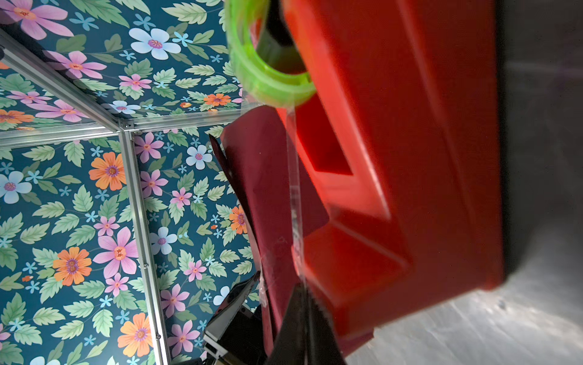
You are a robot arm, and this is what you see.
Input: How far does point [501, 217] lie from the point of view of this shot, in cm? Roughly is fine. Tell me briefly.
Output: In camera coordinates, point [501, 217] has a depth of 7 centimetres.
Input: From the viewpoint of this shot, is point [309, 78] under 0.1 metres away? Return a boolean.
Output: true
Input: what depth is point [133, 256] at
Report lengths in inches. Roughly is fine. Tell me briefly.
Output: Measured from the camera, point [133, 256] is 26 inches away.
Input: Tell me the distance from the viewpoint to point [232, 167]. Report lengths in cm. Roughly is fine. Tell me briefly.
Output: Point [232, 167] lies at roughly 18 centimetres from the camera.
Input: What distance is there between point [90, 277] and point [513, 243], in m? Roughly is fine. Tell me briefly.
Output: The distance from point [90, 277] to point [513, 243] is 0.96 metres.
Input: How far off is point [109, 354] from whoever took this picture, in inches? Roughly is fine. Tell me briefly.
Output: In this image, the depth of point [109, 354] is roughly 24 inches.
